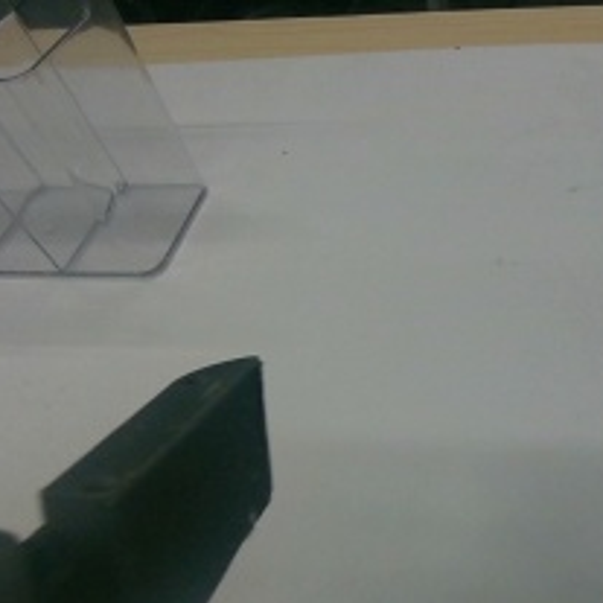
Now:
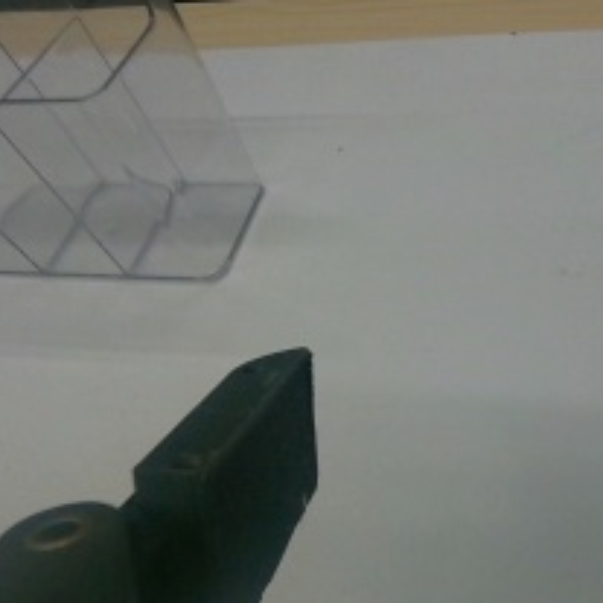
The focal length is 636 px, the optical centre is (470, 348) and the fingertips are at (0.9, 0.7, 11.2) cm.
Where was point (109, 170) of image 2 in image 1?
[51, 174]
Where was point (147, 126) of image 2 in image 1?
[92, 134]
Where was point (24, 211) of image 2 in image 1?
out of view
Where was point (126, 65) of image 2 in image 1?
[63, 62]
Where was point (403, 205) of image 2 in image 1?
[344, 202]
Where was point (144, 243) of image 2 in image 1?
[81, 241]
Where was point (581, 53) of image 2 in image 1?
[522, 65]
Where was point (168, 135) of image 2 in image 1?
[113, 142]
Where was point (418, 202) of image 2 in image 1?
[359, 199]
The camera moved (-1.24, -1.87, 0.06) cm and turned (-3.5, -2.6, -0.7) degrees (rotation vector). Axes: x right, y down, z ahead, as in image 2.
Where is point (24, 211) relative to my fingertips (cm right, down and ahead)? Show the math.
In image 1: out of view, so can't triangulate
Depth ≈ 23.9 cm
Right of the camera ≈ -17.0 cm
Down from the camera ≈ -5.2 cm
Offset = (right, down, depth) − fingertips = (-17.0, -5.2, 23.9) − (0.9, 0.7, 11.2) = (-17.9, -5.9, 12.7) cm
If I closed now, would that point be between the fingertips? no
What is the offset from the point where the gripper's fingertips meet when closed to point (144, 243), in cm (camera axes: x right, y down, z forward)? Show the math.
In image 1: (81, 241)
Lens distortion: small
Corrected for the turn = (81, 241) rotated by (3.5, 2.6, 0.7) degrees = (117, 199)
Parallax in y = 199 − 243 = -44 px
Pixels from centre = 199 − 348 = -149 px
Depth = (focal length × move down − pixels from centre × move ahead) / parallax = (636 × (-1.87) − (-149) × 0.06) / (-44) = (-1189.32 − (-8.94)) / (-44) = -1180.38 / (-44) = 26.8 cm
Right of the camera ≈ -13.9 cm
Down from the camera ≈ -4.5 cm
Offset = (right, down, depth) − fingertips = (-13.9, -4.5, 26.8) − (0.9, 0.7, 11.2) = (-14.8, -5.2, 15.6) cm
If I closed now, would that point be between the fingertips? no
